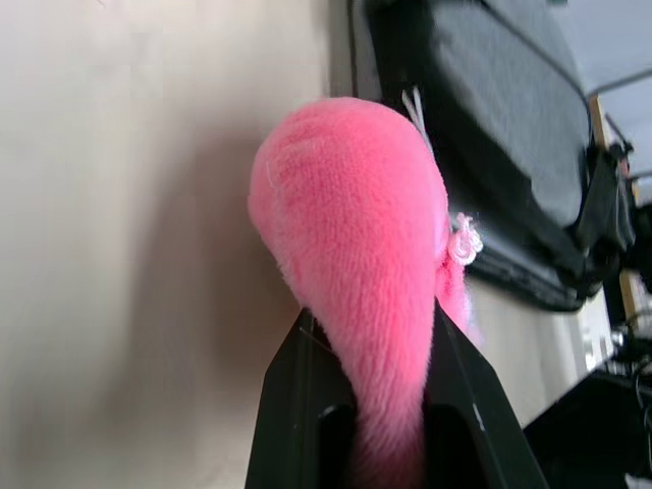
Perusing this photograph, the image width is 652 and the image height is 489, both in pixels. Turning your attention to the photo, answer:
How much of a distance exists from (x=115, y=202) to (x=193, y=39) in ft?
0.204

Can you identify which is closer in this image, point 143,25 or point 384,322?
point 384,322

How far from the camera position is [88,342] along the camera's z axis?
85 millimetres

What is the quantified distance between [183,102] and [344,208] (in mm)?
77

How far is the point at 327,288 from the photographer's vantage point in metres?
0.063

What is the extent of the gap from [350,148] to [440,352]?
37 millimetres

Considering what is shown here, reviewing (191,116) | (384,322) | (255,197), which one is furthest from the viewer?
(191,116)

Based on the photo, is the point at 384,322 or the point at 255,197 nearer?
the point at 384,322

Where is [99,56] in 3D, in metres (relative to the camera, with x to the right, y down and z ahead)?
(-0.059, -0.048, 0.103)

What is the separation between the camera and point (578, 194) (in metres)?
0.270

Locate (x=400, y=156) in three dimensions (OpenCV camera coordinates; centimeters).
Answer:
(1.3, -1.6, 7.4)

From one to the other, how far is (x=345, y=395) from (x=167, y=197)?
2.88 inches

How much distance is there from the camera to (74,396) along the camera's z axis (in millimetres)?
81

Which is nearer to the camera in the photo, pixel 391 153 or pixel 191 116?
pixel 391 153

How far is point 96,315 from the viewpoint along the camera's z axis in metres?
0.087

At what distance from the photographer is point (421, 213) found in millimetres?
70

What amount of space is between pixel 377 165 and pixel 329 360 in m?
0.033

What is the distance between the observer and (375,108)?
8.6cm

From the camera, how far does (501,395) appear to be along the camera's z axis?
0.197 feet

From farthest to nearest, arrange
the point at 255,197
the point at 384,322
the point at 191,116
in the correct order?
the point at 191,116 > the point at 255,197 > the point at 384,322

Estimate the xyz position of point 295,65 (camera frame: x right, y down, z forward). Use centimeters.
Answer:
(-1.3, -7.0, 16.1)

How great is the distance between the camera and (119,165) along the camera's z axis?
0.099 m
